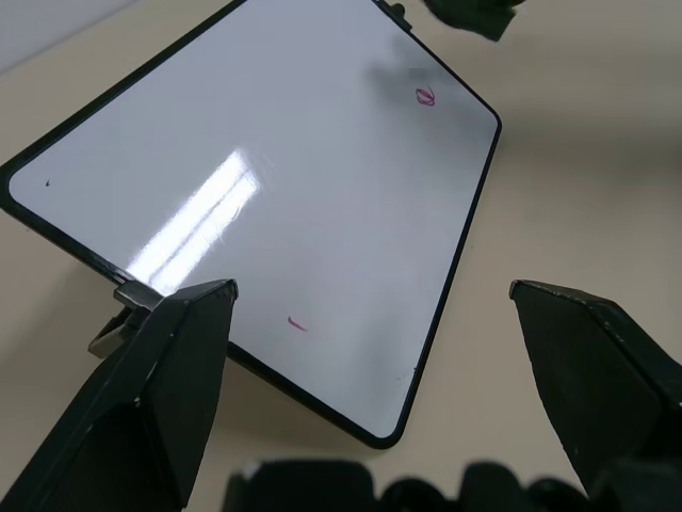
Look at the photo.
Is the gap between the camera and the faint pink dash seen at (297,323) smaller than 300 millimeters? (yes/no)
yes
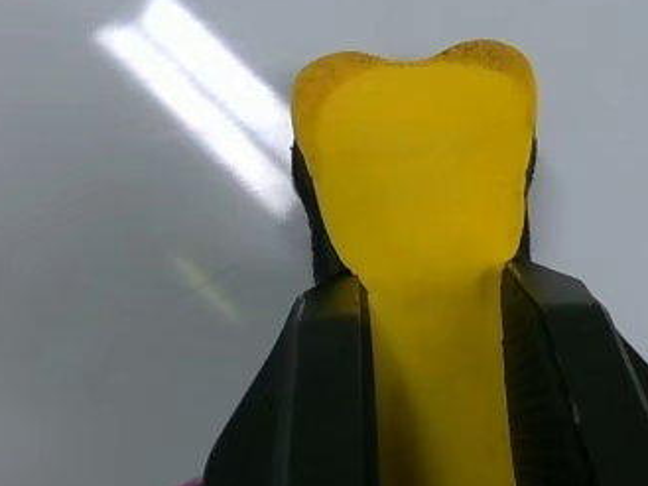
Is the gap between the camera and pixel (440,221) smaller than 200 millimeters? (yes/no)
yes
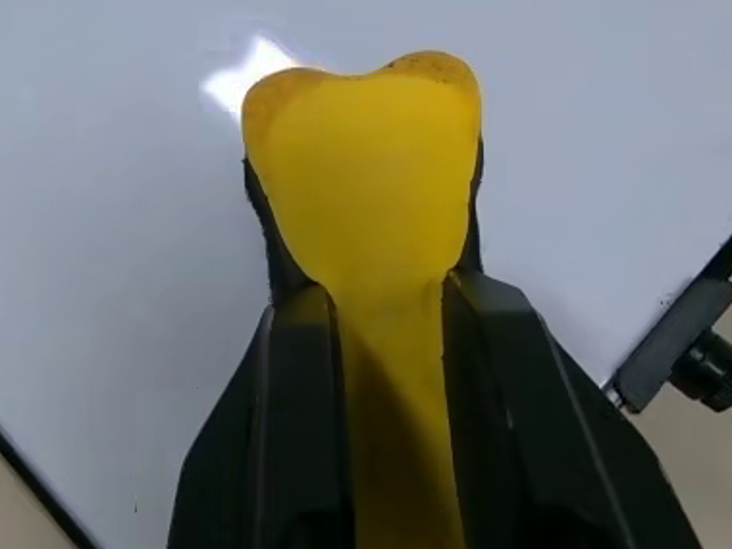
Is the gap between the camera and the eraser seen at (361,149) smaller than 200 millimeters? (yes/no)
yes
